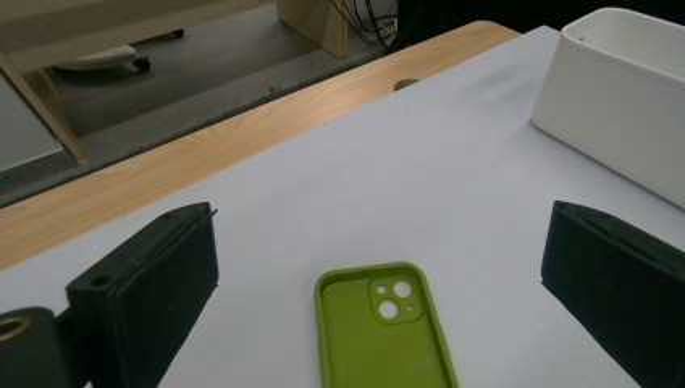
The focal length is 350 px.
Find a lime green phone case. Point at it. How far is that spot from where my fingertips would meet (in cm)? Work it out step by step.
Where the fingertips would meet: pixel (373, 216), depth ≈ 11.4 cm
Lime green phone case: pixel (382, 340), depth ≈ 21.8 cm
Forward = object depth - fingertip depth = 21.8 - 11.4 = 10.4 cm
Right of the fingertips ≈ 1.4 cm
Down from the fingertips ≈ 8.4 cm
Total distance = √(forward² + right² + down²) = √(10.4² + 1.4² + 8.4²) = 13.4 cm
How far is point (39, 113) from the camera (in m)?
1.078
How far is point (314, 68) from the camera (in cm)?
161.8
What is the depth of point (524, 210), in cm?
28.8
